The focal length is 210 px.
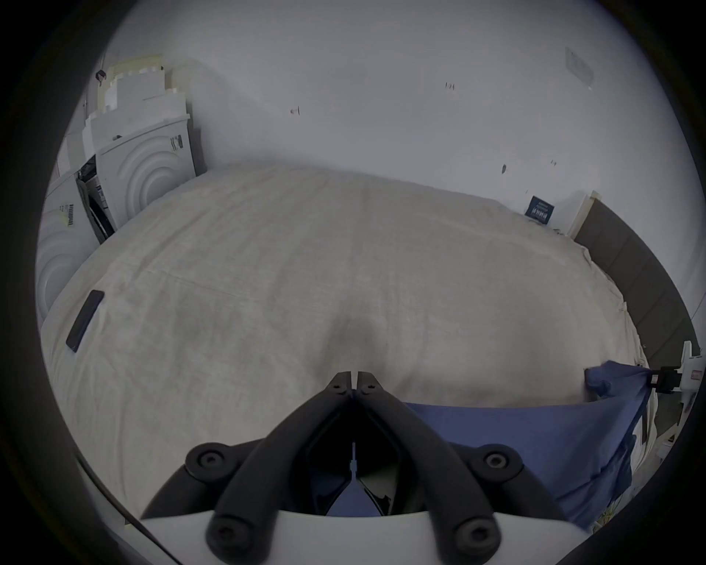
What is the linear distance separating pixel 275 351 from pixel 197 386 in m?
0.11

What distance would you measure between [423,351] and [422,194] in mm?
607

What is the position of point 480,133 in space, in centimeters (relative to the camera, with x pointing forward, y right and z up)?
(63.0, 54.1, 64.0)

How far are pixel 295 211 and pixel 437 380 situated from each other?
0.46m

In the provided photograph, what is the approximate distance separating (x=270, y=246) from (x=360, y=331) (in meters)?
0.24

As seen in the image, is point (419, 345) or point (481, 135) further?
point (481, 135)

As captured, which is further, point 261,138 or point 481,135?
point 261,138

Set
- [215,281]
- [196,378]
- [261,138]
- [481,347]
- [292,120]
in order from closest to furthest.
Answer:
[196,378]
[481,347]
[215,281]
[292,120]
[261,138]

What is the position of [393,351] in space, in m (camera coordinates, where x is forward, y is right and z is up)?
(0.252, 0.050, -0.086)

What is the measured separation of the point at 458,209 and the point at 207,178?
1006 mm

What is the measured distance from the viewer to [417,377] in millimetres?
229

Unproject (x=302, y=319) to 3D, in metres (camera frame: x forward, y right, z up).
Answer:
(0.272, -0.069, -0.049)

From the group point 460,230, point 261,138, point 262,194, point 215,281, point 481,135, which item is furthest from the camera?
point 261,138

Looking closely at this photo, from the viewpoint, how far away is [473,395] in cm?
21.4

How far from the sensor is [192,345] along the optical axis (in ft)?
0.72

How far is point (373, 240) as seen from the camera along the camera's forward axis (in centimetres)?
41.5

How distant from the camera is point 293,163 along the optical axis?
0.89 meters

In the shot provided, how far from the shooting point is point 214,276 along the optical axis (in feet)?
1.00

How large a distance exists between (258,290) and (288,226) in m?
0.19

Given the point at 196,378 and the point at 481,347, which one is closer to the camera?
the point at 196,378

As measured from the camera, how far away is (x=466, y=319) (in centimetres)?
29.7

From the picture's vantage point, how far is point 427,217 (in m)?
0.54

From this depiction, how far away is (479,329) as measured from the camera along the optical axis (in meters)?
0.28
